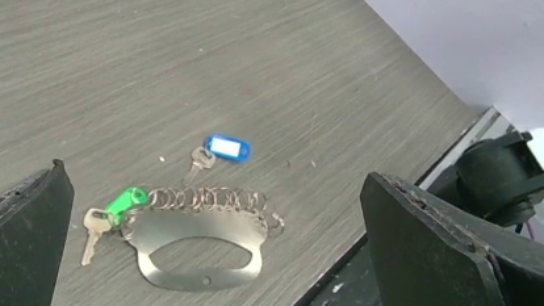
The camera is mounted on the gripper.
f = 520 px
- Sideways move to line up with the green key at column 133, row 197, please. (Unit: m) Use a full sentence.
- The arm's lateral step to align the jaws with the green key at column 133, row 197 is 0.087 m to the left.
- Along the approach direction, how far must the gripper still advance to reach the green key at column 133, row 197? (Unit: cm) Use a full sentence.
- Counting only the direction the gripper points, the green key at column 133, row 197 is ahead of the jaw tips by 17.1 cm.
